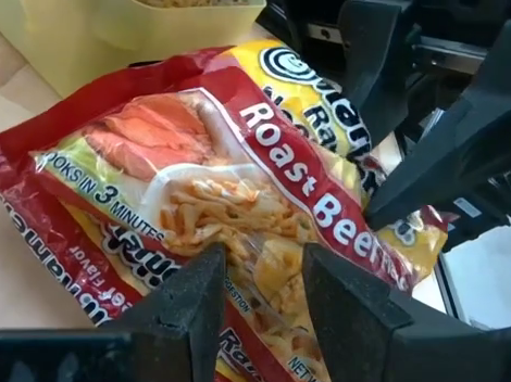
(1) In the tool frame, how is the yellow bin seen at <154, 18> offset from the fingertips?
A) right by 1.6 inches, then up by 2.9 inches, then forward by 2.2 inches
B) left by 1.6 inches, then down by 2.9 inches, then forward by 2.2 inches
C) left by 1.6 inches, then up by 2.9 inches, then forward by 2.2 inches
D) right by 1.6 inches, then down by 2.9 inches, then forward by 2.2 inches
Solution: C
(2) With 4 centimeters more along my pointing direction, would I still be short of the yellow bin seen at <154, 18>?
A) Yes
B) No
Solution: A
